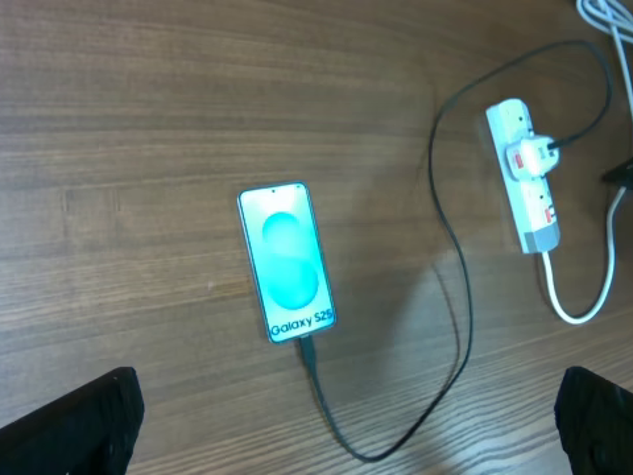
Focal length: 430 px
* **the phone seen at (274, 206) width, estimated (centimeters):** 7.0
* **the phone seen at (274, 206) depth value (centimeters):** 41.3
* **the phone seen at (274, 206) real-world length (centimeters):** 14.8
